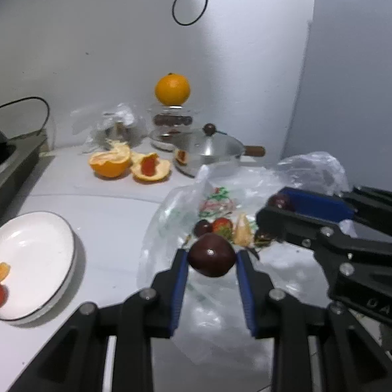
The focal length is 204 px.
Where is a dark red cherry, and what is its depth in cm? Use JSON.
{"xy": [211, 259], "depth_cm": 11.1}
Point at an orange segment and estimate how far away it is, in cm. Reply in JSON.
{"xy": [242, 233], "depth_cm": 28.4}
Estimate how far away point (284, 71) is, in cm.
66.5
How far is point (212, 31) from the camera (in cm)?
48.7
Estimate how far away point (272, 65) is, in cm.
63.5
